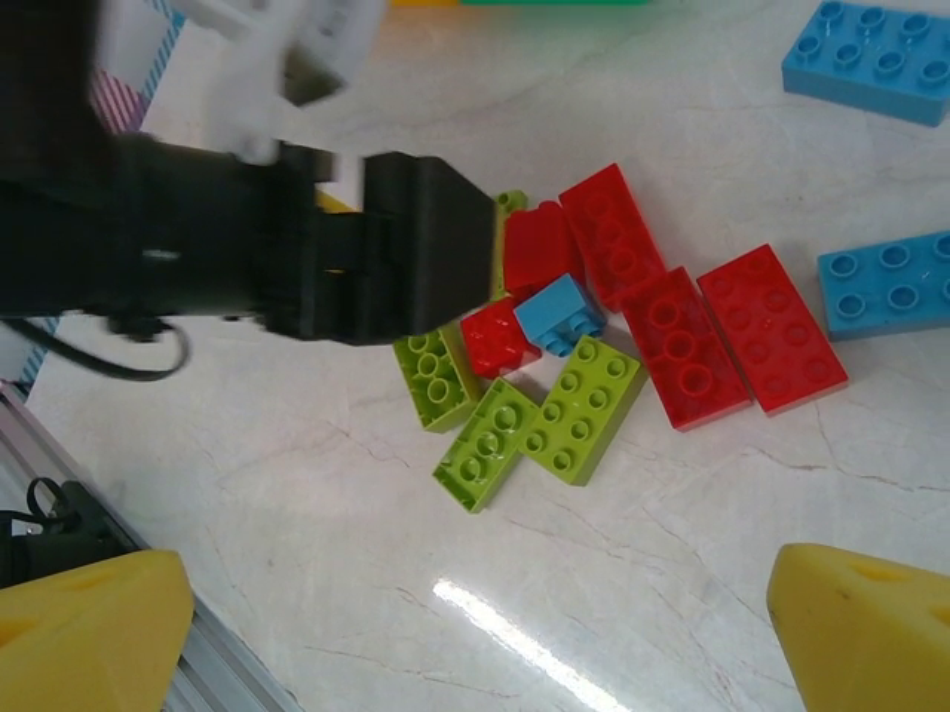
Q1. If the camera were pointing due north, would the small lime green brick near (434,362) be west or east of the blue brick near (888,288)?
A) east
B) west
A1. B

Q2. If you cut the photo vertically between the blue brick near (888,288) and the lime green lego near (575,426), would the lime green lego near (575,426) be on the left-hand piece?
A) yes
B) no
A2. A

